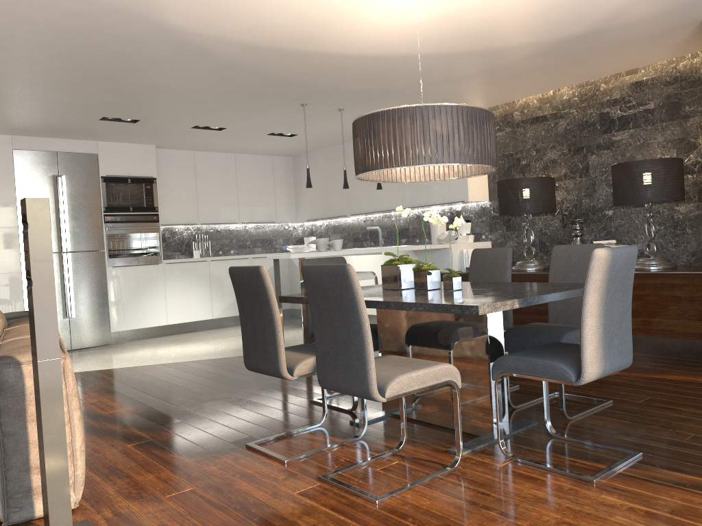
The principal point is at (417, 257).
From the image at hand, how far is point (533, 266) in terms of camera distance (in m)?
6.09

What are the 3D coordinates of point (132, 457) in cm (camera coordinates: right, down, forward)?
(-149, 104, 314)

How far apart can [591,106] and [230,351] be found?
4510mm

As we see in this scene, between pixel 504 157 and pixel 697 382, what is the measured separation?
11.8ft

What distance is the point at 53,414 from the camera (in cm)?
216

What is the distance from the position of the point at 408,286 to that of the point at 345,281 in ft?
3.96

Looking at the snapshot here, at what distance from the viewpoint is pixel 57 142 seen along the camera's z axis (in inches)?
278

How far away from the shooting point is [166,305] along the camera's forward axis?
25.8 feet

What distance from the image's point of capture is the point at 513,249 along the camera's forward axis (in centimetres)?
684

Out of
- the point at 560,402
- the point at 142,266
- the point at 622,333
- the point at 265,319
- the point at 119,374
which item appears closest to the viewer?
the point at 622,333

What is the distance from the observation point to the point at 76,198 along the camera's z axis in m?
7.18

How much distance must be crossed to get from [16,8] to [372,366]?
9.83 feet

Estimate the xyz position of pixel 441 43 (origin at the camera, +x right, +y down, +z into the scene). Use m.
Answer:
(0.18, -1.59, 4.48)

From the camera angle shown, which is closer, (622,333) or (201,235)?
(622,333)

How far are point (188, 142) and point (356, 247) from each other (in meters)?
2.71

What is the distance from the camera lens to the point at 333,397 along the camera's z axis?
13.6 feet

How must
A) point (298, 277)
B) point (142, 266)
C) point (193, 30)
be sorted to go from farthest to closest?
point (298, 277) → point (142, 266) → point (193, 30)

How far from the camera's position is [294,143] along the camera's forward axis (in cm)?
830

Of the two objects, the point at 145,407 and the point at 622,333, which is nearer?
the point at 622,333

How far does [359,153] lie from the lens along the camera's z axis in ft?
10.5

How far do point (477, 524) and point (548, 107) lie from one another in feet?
16.6

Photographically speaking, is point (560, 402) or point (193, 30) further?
point (193, 30)

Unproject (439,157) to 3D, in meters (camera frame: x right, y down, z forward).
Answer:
(0.11, -0.50, 3.01)
